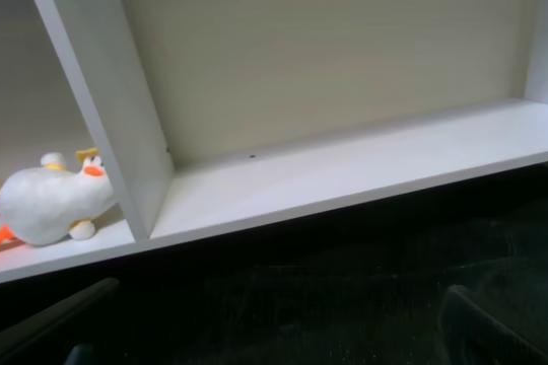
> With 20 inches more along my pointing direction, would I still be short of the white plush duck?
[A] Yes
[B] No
[B]
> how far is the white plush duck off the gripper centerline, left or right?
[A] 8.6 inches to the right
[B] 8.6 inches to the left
[B]
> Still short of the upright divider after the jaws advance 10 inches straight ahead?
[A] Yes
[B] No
[B]
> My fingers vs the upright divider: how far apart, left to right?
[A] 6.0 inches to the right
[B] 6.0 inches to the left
[B]
